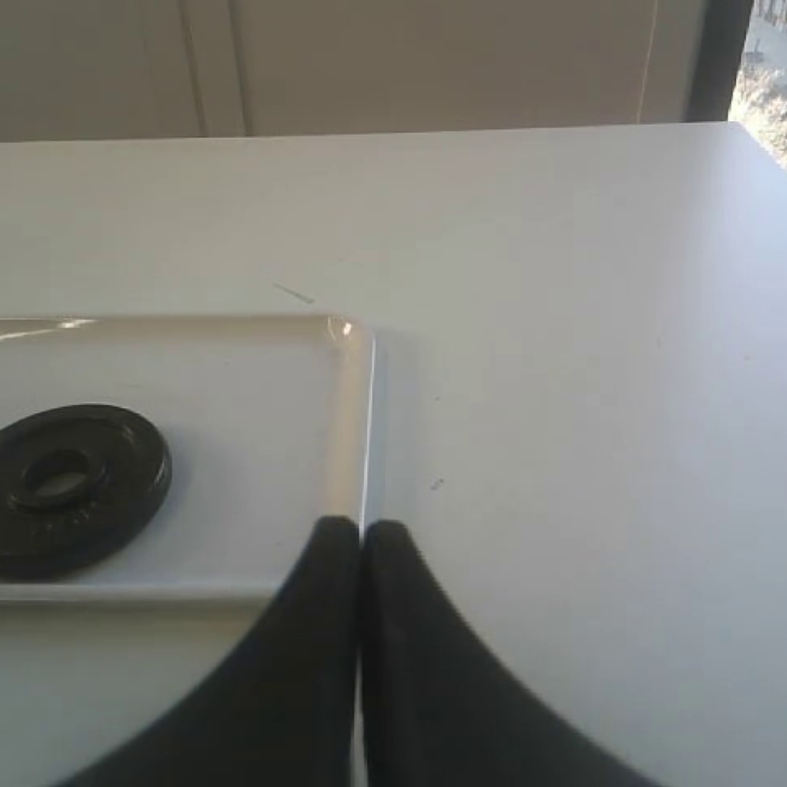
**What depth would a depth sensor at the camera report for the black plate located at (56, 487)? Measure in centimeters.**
The camera is 36.6 centimeters from the black plate located at (56, 487).

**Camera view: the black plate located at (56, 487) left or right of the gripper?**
Pretty sure it's left.

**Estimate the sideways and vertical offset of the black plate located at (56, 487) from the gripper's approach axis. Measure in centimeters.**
The in-plane displacement from the gripper axis to the black plate located at (56, 487) amounts to 13.4 centimeters left and 11.0 centimeters down.

